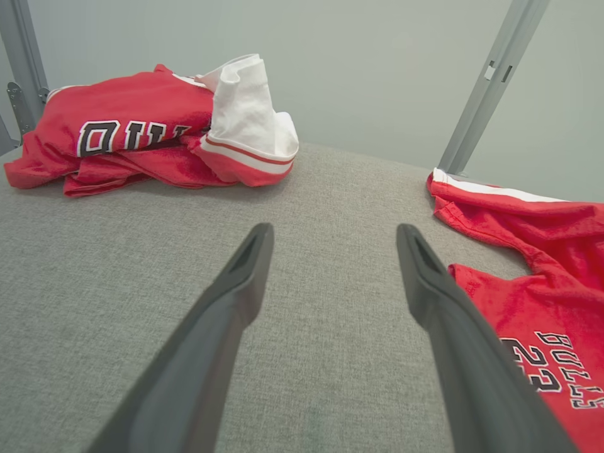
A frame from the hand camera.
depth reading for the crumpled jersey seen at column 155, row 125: 24.4 cm
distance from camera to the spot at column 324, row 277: 22.9 cm
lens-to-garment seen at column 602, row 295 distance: 21.1 cm
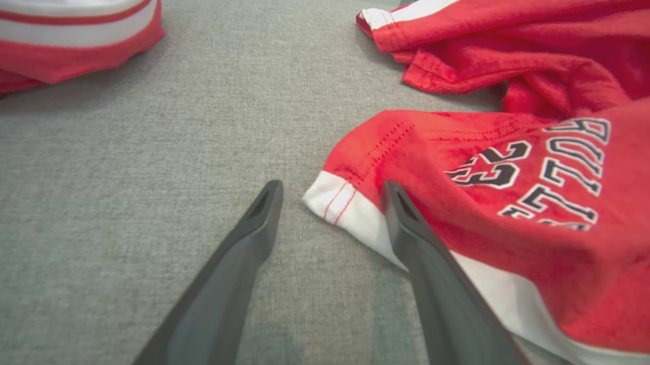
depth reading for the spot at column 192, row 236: 9.6 cm
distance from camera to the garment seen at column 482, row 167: 10.9 cm
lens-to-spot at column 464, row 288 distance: 6.2 cm
